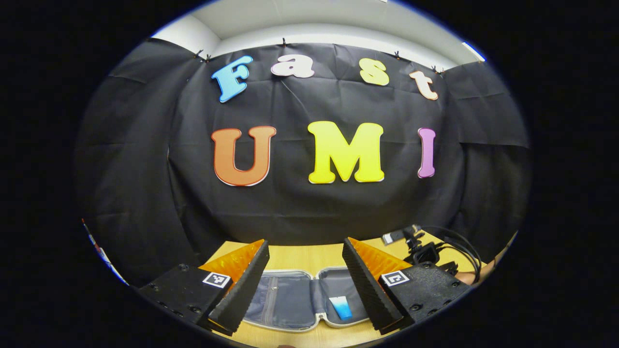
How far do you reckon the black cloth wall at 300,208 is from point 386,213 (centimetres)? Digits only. 41.0
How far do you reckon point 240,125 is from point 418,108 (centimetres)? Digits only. 94.4
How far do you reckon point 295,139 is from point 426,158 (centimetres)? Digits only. 68.0
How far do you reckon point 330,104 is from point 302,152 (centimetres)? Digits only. 28.3
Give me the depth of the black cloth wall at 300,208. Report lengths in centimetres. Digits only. 63.2
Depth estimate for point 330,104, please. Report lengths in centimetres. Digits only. 61.6
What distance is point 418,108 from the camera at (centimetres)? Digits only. 61.8
